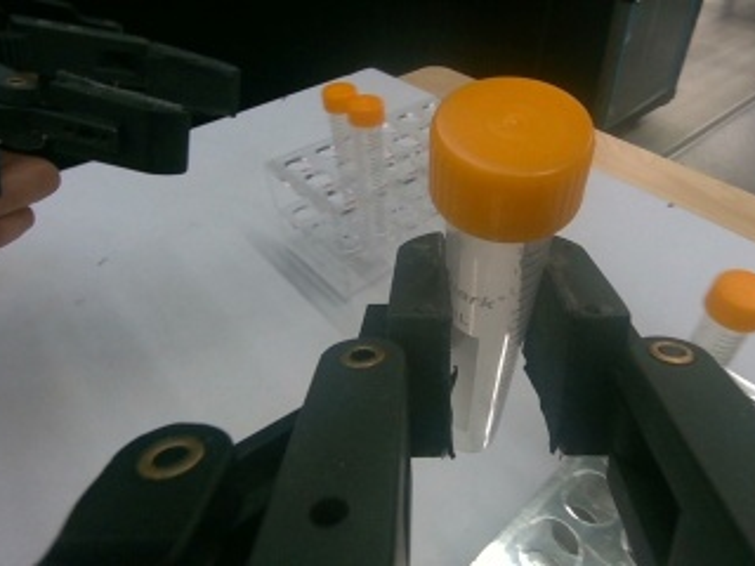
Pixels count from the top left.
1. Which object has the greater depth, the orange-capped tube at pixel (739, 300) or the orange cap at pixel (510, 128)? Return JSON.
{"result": "orange-capped tube"}
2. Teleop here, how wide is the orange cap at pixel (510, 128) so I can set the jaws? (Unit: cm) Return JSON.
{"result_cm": 2.1}
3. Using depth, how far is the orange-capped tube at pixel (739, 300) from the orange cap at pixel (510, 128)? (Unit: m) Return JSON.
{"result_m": 0.139}
